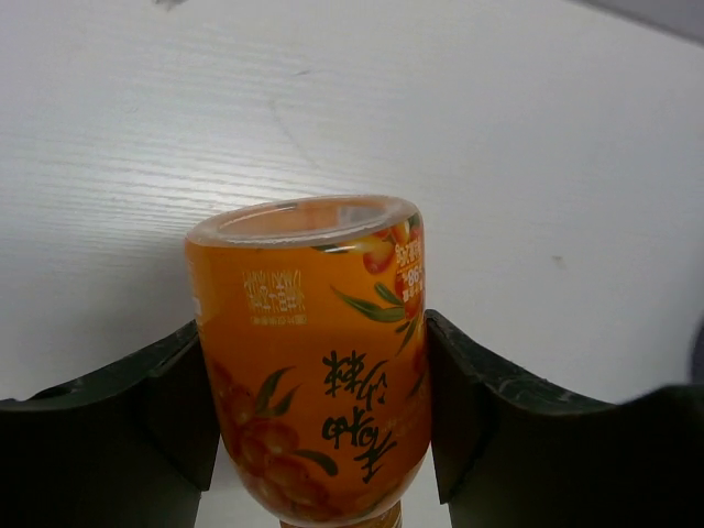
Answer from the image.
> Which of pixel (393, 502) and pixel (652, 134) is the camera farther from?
Pixel (652, 134)
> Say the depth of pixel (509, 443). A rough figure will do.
0.07 m
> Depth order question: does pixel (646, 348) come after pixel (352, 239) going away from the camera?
Yep
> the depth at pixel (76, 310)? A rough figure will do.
0.18 m
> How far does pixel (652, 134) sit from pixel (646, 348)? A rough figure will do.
0.15 m
